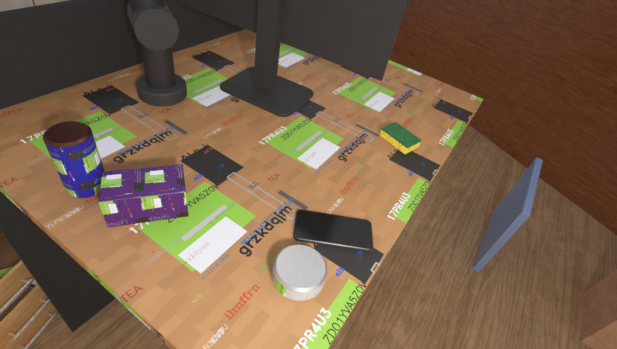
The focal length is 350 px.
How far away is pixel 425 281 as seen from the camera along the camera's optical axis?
1681mm

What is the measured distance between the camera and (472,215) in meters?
2.06

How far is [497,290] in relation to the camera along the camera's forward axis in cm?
170.6

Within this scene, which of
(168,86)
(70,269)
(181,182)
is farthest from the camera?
(70,269)

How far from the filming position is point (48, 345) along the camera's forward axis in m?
1.24

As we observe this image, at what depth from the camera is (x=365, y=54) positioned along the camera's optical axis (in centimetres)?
77.6

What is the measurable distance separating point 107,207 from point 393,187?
54.3 cm

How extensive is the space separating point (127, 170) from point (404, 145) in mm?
597

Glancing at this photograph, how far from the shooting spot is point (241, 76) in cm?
98.6

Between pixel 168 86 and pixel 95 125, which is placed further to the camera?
pixel 168 86

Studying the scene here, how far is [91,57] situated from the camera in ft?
2.79

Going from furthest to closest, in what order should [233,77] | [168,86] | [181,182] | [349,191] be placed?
[233,77] → [168,86] → [349,191] → [181,182]

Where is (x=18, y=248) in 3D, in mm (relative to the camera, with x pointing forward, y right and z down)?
(936, -776, 198)

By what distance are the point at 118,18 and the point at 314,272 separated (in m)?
0.79

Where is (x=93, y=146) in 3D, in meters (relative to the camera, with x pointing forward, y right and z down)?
(0.572, -0.351, -0.046)

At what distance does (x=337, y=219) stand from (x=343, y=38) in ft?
1.33

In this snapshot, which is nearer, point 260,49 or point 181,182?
point 181,182

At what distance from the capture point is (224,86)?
936 millimetres

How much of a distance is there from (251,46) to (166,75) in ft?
1.37

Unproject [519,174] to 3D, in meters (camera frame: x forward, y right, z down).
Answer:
(2.440, 1.468, 0.003)

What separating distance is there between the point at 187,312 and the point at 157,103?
0.53m

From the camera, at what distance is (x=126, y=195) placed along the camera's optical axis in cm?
55.2
